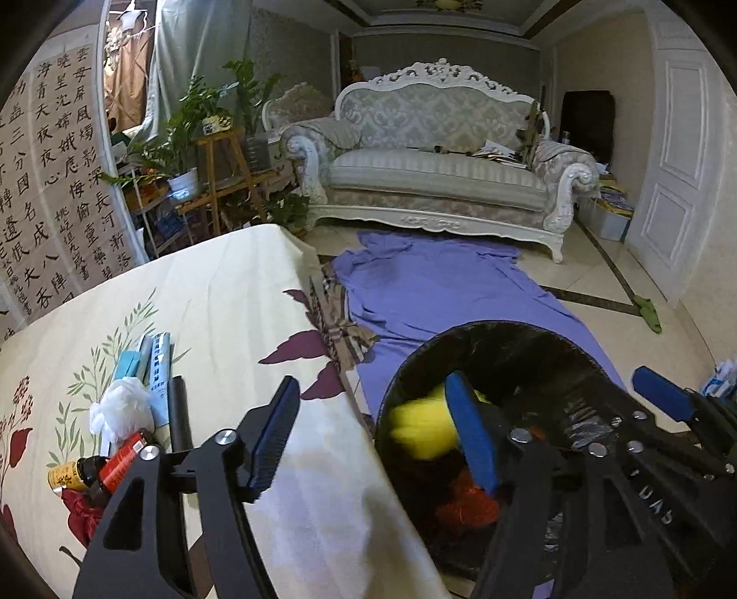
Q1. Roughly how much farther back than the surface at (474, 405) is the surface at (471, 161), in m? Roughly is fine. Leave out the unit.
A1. 1.2

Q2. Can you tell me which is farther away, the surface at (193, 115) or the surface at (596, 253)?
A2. surface at (596, 253)

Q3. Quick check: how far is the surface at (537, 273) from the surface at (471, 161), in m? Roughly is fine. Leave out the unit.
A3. 0.7

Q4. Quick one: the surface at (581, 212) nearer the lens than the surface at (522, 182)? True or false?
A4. false

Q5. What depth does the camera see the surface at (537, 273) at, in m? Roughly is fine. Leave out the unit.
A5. 1.4

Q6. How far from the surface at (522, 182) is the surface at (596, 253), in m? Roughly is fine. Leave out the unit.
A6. 1.0

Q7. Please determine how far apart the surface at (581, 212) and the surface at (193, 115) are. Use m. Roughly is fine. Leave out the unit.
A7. 3.0

